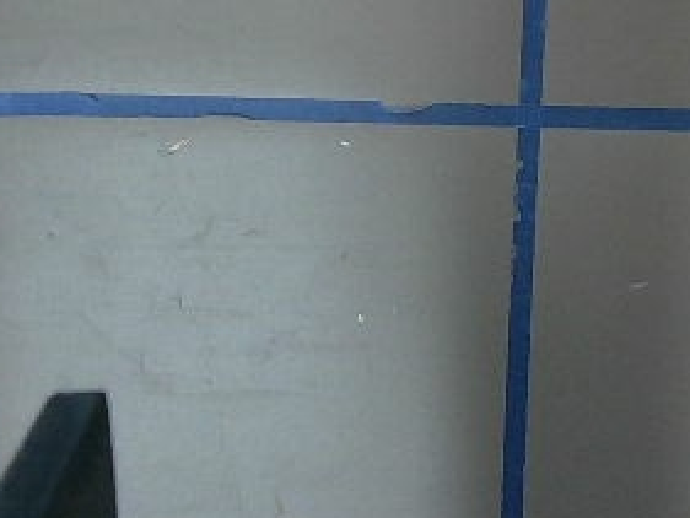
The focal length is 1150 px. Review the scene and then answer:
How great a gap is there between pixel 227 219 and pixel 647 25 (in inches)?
7.83

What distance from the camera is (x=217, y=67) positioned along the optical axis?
0.489m

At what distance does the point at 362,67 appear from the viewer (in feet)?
1.595

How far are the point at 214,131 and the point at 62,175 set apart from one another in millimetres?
69

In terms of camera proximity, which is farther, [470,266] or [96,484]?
[470,266]

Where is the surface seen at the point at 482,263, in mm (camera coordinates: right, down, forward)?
(60, 2, 504)

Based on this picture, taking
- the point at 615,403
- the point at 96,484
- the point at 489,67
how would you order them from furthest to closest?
the point at 615,403
the point at 489,67
the point at 96,484

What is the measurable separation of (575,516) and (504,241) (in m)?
0.130

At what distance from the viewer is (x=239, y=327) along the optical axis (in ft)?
1.687

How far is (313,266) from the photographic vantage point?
50.7cm

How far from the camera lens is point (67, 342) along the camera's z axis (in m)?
0.519

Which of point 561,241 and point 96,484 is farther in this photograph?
point 561,241

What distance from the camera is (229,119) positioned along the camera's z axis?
1.619ft

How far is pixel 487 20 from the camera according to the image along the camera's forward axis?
18.88 inches

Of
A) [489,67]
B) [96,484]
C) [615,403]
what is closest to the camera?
[96,484]

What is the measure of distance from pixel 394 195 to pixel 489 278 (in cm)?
5.6

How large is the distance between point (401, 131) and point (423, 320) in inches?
3.32

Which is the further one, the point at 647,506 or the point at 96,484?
the point at 647,506

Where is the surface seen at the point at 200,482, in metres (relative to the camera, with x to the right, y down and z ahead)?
(-0.065, 0.099, 0.531)

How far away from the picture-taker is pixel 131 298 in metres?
0.513

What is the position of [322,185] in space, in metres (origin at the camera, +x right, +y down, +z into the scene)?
(-0.010, -0.032, 0.498)

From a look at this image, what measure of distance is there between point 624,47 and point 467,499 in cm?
21.2

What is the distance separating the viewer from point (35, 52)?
19.28 inches
